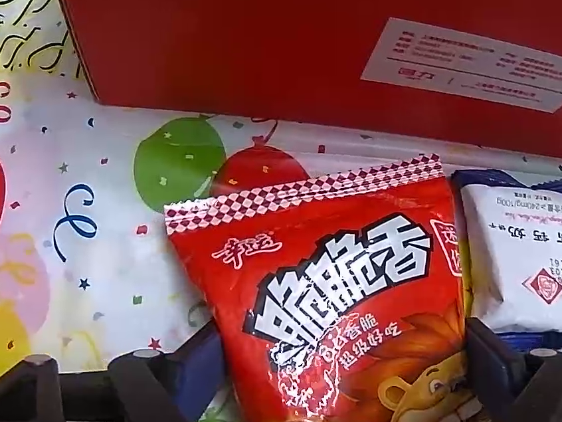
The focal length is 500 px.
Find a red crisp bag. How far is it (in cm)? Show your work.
Pixel: (329, 283)
Endpoints: (224, 345), (461, 301)
Apparent size = sqrt((461 - 224)^2 + (345 - 301)^2) = 241 px
True size ≈ 7.1 cm
Depth = focal length * true size / apparent size = 500 * 7.1 / 241 = 14.7 cm
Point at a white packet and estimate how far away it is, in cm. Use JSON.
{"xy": [533, 268], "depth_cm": 18.1}
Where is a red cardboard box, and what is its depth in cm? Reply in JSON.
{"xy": [244, 1], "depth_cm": 13.0}
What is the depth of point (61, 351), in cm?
14.8
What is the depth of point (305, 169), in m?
0.19
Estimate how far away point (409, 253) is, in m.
0.15
